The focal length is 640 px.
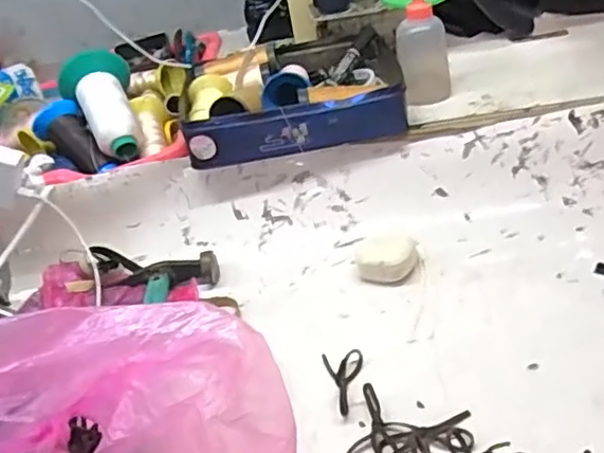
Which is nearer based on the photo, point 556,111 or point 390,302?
point 390,302

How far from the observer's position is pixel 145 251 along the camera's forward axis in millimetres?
749

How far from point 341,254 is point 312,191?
0.272 ft

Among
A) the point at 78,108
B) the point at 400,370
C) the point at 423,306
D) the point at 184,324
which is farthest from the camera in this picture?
the point at 78,108

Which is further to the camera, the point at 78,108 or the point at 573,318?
the point at 78,108

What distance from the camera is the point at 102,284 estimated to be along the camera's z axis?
0.703 meters

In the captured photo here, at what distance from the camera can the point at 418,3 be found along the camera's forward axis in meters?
0.728

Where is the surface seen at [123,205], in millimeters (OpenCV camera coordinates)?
(-208, -24, 752)

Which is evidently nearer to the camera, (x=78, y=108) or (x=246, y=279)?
(x=246, y=279)

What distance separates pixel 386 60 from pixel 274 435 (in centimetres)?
61.0

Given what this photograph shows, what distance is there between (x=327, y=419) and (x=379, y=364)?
7.0cm

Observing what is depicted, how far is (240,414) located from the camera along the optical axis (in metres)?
0.343

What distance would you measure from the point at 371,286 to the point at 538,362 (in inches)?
7.33

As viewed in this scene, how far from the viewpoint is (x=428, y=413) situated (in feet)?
1.665

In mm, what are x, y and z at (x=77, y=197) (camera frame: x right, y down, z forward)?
(-255, -33, 738)

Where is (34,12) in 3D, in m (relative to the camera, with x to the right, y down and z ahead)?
(-0.819, -0.656, 1.988)

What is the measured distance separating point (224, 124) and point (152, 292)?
19.2cm

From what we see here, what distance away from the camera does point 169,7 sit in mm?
2028

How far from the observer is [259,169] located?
2.430 ft

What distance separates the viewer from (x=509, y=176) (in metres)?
0.711

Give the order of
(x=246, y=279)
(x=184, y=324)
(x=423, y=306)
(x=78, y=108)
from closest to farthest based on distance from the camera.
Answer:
(x=184, y=324)
(x=423, y=306)
(x=246, y=279)
(x=78, y=108)

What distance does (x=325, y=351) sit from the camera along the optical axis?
0.580 metres

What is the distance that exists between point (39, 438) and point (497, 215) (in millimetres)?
501
